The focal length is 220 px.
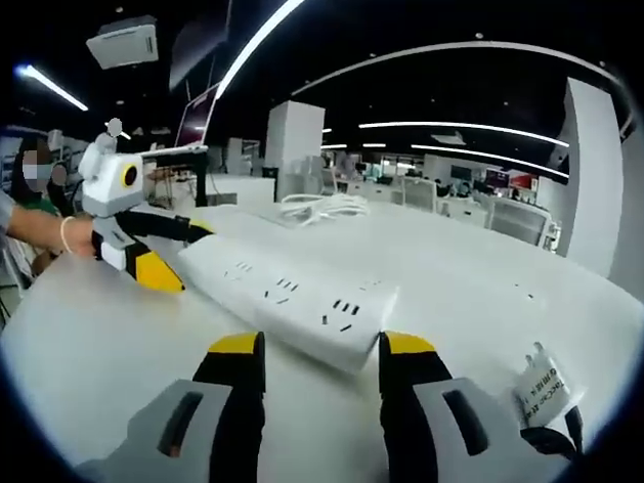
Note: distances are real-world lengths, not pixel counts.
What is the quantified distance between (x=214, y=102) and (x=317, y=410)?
2.616ft

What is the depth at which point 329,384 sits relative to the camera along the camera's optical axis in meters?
0.109

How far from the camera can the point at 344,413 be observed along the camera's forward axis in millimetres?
89

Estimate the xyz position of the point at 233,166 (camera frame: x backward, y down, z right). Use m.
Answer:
(-5.034, -1.938, -2.266)

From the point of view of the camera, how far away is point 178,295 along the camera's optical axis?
0.550 feet

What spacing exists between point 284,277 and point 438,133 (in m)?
5.189

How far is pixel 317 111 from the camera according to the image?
416.8 centimetres

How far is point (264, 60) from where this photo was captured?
2.456 meters

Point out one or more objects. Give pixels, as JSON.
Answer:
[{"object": "charger", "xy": [541, 387]}]

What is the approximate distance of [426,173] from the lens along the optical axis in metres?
4.235

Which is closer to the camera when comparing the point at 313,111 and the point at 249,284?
the point at 249,284

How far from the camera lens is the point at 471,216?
1667 mm

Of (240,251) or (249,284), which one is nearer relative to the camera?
(249,284)

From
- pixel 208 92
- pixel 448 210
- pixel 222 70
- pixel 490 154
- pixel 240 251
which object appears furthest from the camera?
pixel 490 154

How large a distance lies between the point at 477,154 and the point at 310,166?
3676 millimetres

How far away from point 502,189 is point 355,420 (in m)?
4.974

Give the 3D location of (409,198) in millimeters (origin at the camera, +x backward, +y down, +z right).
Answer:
(-2211, -476, 951)

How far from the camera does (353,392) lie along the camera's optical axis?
0.338 ft
